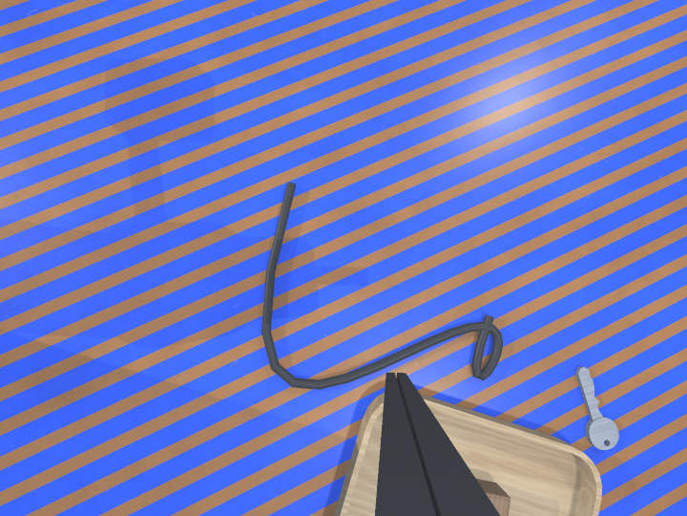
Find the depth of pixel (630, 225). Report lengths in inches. Roughly 10.0 inches from the viewpoint.
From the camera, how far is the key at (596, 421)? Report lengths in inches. That's 9.2 inches.
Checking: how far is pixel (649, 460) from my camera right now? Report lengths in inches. That's 9.3 inches.
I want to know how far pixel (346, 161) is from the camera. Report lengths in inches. The depth is 9.7 inches.
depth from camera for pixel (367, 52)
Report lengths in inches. I'd say 10.1 inches.
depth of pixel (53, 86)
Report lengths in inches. Roughly 9.4 inches from the viewpoint.
